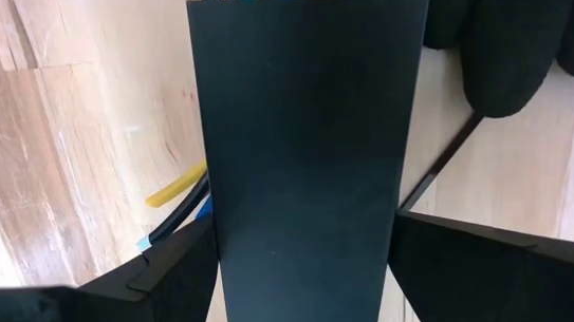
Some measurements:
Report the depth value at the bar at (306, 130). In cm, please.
7.9 centimetres

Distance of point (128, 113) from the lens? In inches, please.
5.5 inches

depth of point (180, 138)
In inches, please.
5.5 inches

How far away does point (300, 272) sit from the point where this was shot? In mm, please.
95 millimetres

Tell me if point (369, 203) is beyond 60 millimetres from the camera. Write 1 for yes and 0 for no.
1

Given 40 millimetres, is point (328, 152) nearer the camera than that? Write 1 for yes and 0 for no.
0

